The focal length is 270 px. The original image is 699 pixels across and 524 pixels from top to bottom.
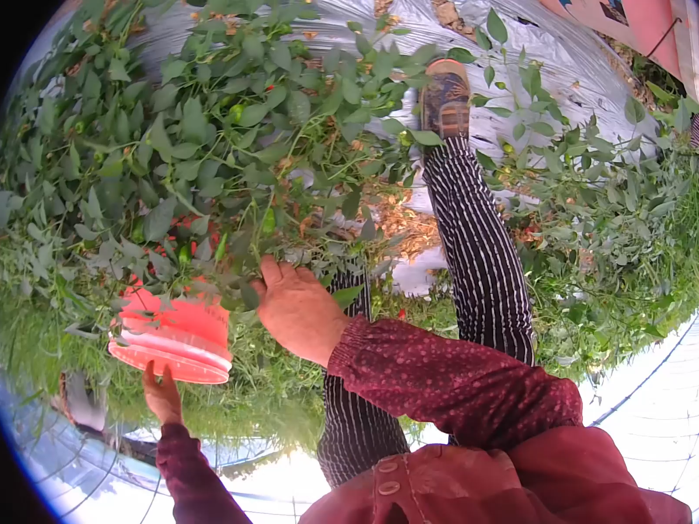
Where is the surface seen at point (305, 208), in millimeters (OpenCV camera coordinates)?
(-70, -82, 411)

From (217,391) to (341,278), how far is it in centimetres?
120.7

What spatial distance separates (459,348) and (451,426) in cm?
7.3

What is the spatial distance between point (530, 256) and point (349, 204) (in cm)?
46.6

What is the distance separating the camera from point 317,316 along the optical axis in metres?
0.27

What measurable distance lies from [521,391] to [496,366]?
3.4 cm

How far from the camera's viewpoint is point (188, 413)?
5.407 feet

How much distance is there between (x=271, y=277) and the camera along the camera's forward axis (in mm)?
294

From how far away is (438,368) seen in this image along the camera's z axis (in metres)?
0.20

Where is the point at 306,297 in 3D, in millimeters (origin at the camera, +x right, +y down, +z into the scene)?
(-45, 36, 277)

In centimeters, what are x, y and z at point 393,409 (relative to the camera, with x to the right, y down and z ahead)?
(3.6, 13.1, 21.0)

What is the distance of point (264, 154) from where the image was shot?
0.24 metres

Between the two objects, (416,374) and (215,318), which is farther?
(215,318)

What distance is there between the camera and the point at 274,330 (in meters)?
0.27

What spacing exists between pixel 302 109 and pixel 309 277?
0.614ft

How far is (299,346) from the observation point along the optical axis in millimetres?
262

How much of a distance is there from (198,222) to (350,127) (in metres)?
0.20

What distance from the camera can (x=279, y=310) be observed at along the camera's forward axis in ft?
0.88

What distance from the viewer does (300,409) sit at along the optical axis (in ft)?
5.05
